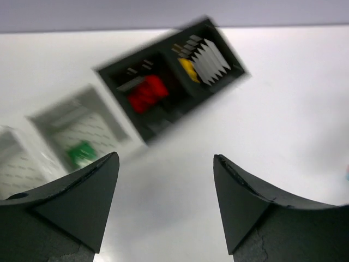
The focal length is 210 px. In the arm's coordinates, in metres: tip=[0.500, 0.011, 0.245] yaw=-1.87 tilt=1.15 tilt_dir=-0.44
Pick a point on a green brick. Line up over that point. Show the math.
Green brick: at (82, 152)
Where the gripper would land: (131, 174)
Offset right in the image ≈ -0.078 m
Offset up in the image ≈ 0.028 m
Image right, in the arm's axes = (cos(yaw), sin(yaw)) = (cos(-1.87), sin(-1.87)) = (-0.295, -0.956)
Image up, in the arm's axes = (-sin(yaw), cos(yaw)) = (0.956, -0.295)
Move = offset right * image right + offset up * image up = -0.078 * (-0.295, -0.956) + 0.028 * (0.956, -0.295) = (0.050, 0.066) m
Target = tip + move = (0.500, 0.011) + (0.050, 0.066) = (0.550, 0.077) m
Length of the move = sqrt(0.050^2 + 0.066^2) = 0.083 m
Lined up already (within 0.02 m)? 0.083 >= 0.02, so no
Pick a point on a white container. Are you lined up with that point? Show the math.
White container: at (103, 123)
Where the gripper would land: (131, 174)
Offset right in the image ≈ -0.052 m
Offset up in the image ≈ 0.078 m
Image right, in the arm's axes = (cos(yaw), sin(yaw)) = (cos(-1.87), sin(-1.87)) = (-0.295, -0.956)
Image up, in the arm's axes = (-sin(yaw), cos(yaw)) = (0.956, -0.295)
Move = offset right * image right + offset up * image up = -0.052 * (-0.295, -0.956) + 0.078 * (0.956, -0.295) = (0.090, 0.027) m
Target = tip + move = (0.500, 0.011) + (0.090, 0.027) = (0.590, 0.038) m
Length of the move = sqrt(0.090^2 + 0.027^2) = 0.094 m
Lined up (within 0.02 m)? 0.094 >= 0.02, so no
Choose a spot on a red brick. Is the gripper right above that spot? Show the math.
Red brick: at (146, 93)
Where the gripper would land: (131, 174)
Offset right in the image ≈ 0.008 m
Offset up in the image ≈ 0.117 m
Image right, in the arm's axes = (cos(yaw), sin(yaw)) = (cos(-1.87), sin(-1.87)) = (-0.295, -0.956)
Image up, in the arm's axes = (-sin(yaw), cos(yaw)) = (0.956, -0.295)
Move = offset right * image right + offset up * image up = 0.008 * (-0.295, -0.956) + 0.117 * (0.956, -0.295) = (0.109, -0.042) m
Target = tip + move = (0.500, 0.011) + (0.109, -0.042) = (0.609, -0.031) m
Length of the move = sqrt(0.109^2 + (-0.042)^2) = 0.117 m
Lined up (within 0.02 m)? 0.117 >= 0.02, so no
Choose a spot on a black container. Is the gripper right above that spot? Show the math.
Black container: at (163, 117)
Where the gripper would land: (131, 174)
Offset right in the image ≈ 0.022 m
Offset up in the image ≈ 0.063 m
Image right, in the arm's axes = (cos(yaw), sin(yaw)) = (cos(-1.87), sin(-1.87)) = (-0.295, -0.956)
Image up, in the arm's axes = (-sin(yaw), cos(yaw)) = (0.956, -0.295)
Move = offset right * image right + offset up * image up = 0.022 * (-0.295, -0.956) + 0.063 * (0.956, -0.295) = (0.054, -0.040) m
Target = tip + move = (0.500, 0.011) + (0.054, -0.040) = (0.554, -0.029) m
Length of the move = sqrt(0.054^2 + (-0.040)^2) = 0.067 m
Lined up (within 0.02 m)? 0.067 >= 0.02, so no
